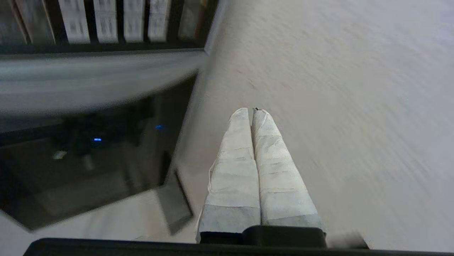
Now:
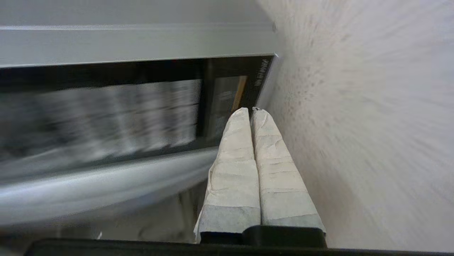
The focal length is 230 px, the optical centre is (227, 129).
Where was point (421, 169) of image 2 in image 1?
[332, 19]
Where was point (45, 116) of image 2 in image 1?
out of view
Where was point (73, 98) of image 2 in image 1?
out of view
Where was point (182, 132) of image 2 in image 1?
[157, 23]
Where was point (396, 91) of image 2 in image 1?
out of view
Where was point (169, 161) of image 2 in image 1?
[143, 56]
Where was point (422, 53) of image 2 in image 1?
out of view
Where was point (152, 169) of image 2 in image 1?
[128, 61]
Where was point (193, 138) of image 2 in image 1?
[165, 35]
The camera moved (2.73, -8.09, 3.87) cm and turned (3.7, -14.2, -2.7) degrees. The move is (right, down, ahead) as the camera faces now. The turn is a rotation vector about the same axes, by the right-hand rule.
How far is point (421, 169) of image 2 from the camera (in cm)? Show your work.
Same point in image 1: (332, 19)
Lens distortion: small
With the camera's turn undone = (332, 19) rotated by (-3.7, 14.2, 2.7) degrees = (412, 28)
Parallax in y = 28 - 169 = -141 px
Pixels from centre = 28 - 129 = -101 px
Depth = (focal length * move down - pixels from centre * move ahead) / parallax = (230 * (-8.09) - (-101) * 3.87) / (-141) = (-1860.7 - (-390.87)) / (-141) = -1469.83 / (-141) = 10.4 cm
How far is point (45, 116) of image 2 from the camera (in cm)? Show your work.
Same point in image 1: out of view, so can't triangulate
Estimated depth ~ 11.9 cm
